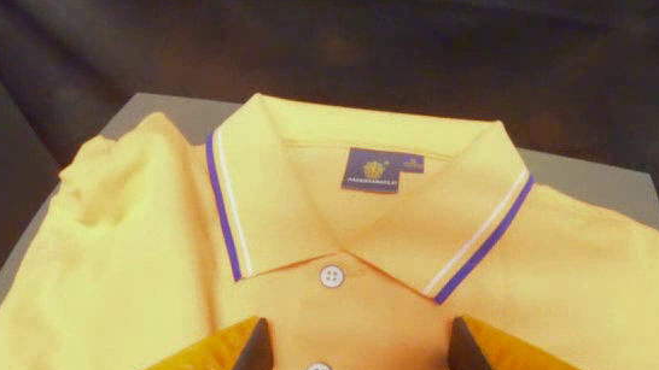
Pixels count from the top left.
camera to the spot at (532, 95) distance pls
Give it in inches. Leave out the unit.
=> 21.1
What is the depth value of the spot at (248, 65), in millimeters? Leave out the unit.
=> 554
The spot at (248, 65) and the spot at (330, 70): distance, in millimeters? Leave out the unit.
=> 126
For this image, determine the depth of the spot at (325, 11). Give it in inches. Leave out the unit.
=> 18.2
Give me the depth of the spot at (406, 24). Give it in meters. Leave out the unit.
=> 0.467
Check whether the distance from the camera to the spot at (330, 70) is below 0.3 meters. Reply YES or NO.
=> NO
